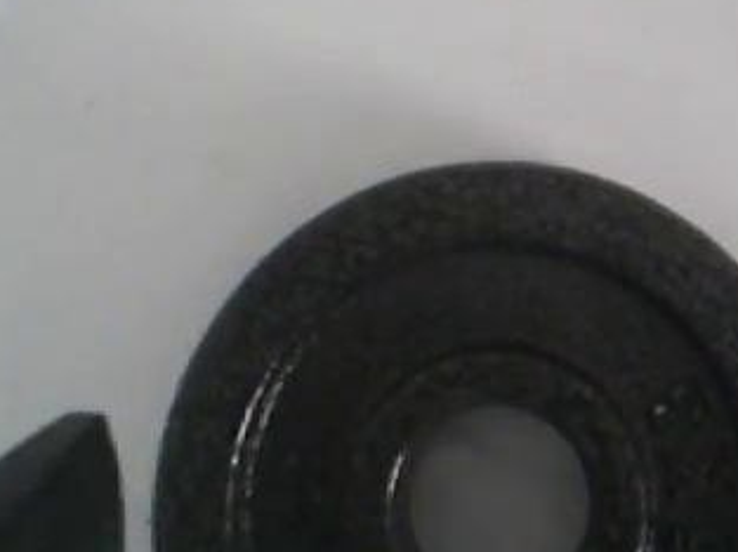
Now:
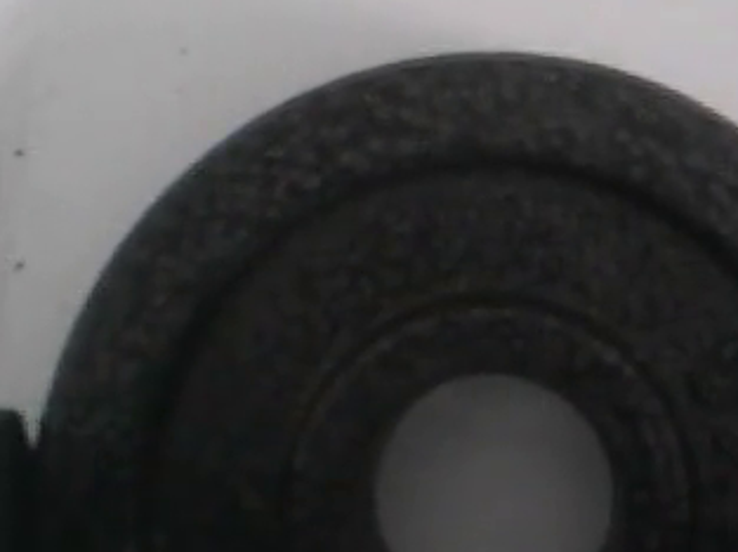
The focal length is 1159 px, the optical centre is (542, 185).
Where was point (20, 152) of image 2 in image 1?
out of view
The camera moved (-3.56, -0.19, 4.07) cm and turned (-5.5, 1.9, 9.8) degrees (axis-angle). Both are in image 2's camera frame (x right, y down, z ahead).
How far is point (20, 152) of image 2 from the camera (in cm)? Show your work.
In image 1: out of view, so can't triangulate
Estimated depth ≈ 12.8 cm
